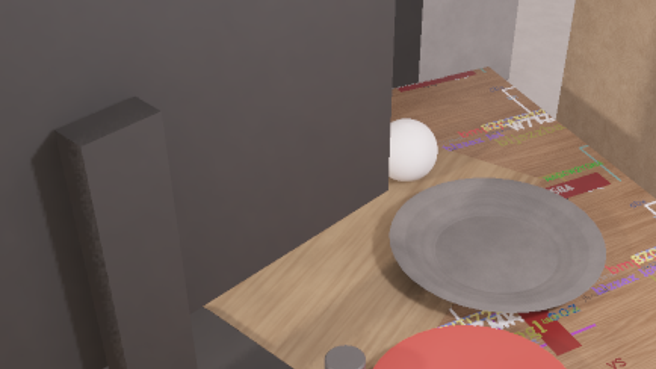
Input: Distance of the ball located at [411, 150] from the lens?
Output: about 96.1 cm
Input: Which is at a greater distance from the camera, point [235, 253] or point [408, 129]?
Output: point [408, 129]
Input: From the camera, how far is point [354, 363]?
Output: about 71.6 cm
